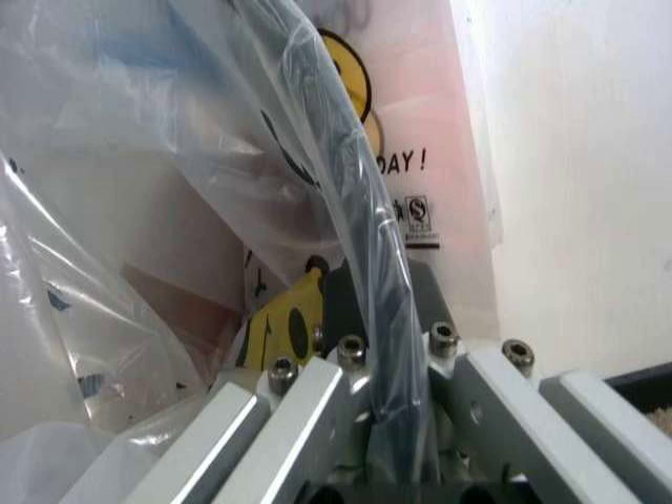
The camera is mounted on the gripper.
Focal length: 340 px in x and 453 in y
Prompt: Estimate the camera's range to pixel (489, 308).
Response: 314 millimetres

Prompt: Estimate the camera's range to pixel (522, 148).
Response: 335 millimetres

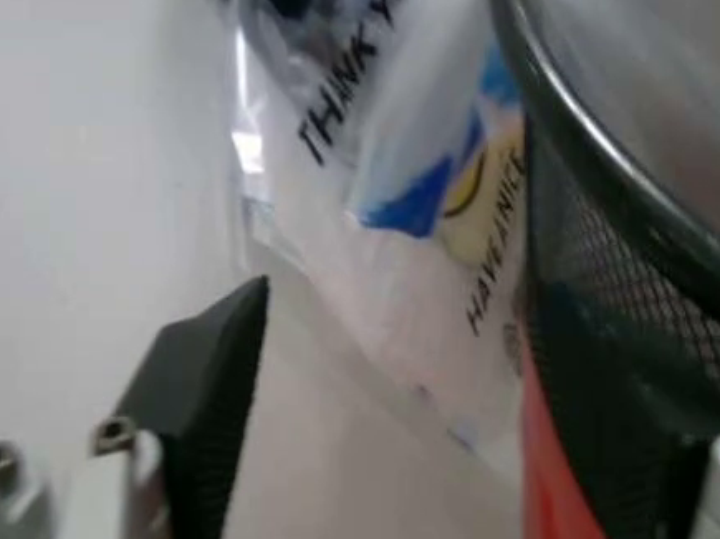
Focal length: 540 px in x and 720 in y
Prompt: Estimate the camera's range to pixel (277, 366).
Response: 377 millimetres

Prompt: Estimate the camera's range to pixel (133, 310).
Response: 345 millimetres

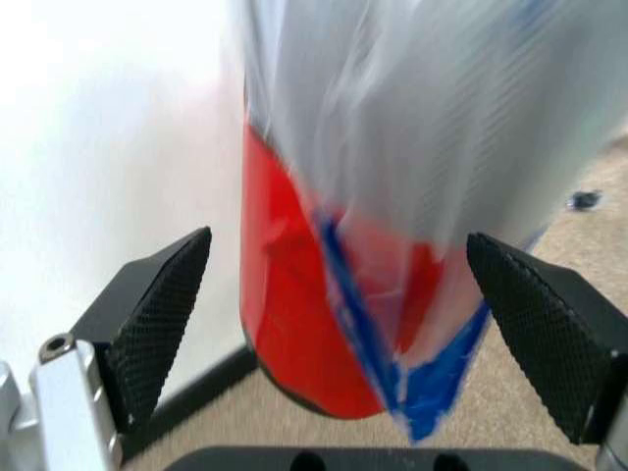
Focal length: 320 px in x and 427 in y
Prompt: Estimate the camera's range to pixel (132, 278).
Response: 92 millimetres

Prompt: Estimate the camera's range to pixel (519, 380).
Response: 422 millimetres

